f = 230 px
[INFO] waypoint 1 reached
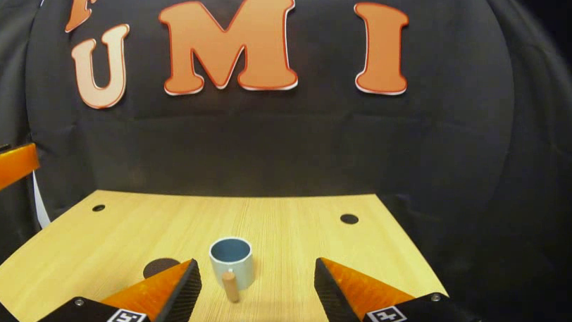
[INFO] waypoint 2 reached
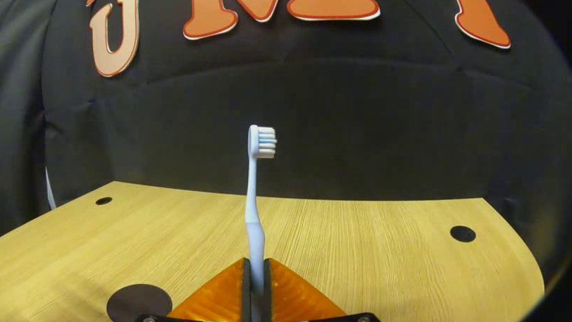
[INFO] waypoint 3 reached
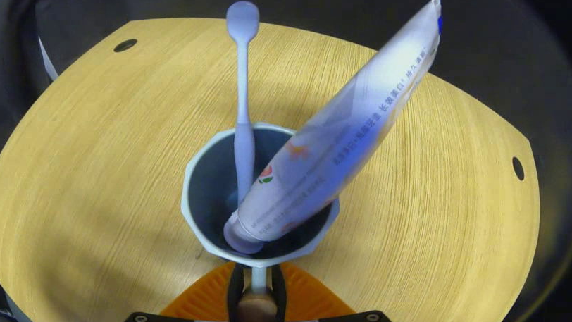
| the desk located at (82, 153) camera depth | 20.7cm. |
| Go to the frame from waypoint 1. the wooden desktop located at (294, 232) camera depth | 54.2cm. |
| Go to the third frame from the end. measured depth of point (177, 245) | 46.0cm. |
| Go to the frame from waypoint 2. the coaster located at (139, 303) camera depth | 17.8cm. |
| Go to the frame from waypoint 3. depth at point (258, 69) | 29.6cm. |
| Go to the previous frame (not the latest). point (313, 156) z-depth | 41.2cm. |
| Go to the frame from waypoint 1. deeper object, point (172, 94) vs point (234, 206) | Point (234, 206). |
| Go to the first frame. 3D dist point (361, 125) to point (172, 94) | 53.0cm. |
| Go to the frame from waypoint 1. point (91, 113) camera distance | 54.4cm. |
